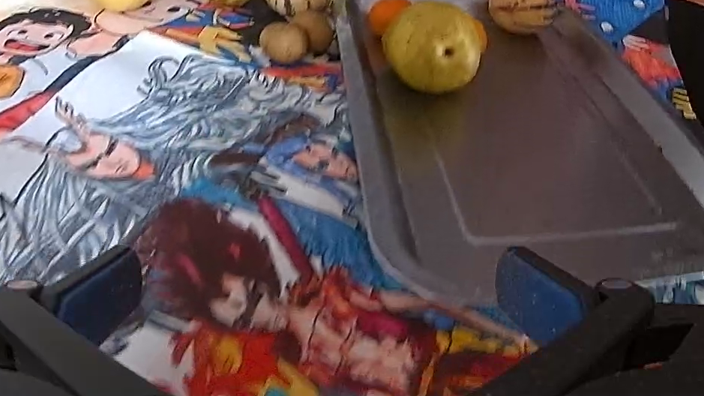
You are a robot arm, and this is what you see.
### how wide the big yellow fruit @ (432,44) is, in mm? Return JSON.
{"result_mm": 53}

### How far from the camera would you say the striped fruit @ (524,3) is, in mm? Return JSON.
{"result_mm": 380}

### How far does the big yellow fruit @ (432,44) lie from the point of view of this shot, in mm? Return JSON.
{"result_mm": 294}

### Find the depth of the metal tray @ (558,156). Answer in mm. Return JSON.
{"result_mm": 280}

